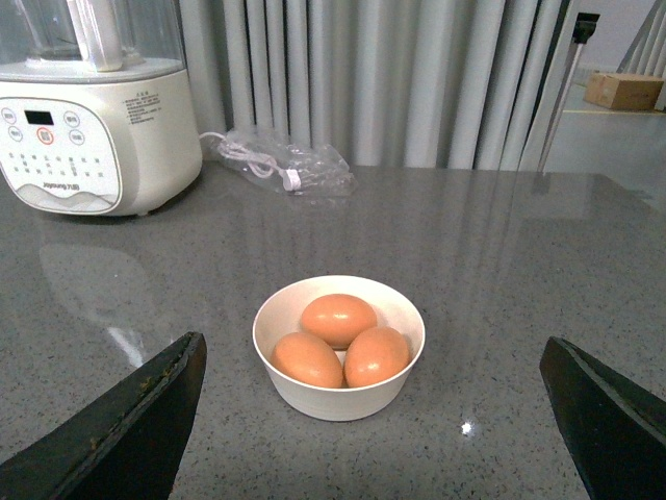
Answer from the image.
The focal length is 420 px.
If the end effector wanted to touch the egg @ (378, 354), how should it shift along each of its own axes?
The fingertips will meet the egg @ (378, 354) after a gripper-frame move of 0.8 inches to the right, 4.6 inches down and 4.8 inches forward.
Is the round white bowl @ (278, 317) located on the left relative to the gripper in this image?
Yep
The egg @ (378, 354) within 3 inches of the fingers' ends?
Nope
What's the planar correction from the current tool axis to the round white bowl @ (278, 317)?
It's 2.0 inches to the left and 5.1 inches down.
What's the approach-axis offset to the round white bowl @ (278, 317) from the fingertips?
About 6.8 inches along the axis.
